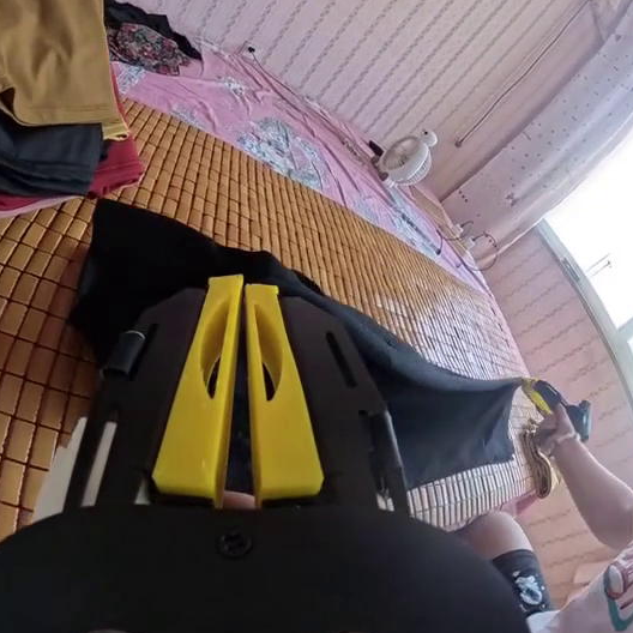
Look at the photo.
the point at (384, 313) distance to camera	78.6 cm
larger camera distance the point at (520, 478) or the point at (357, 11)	the point at (357, 11)
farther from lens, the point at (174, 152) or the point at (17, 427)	the point at (174, 152)
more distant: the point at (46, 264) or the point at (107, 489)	the point at (46, 264)
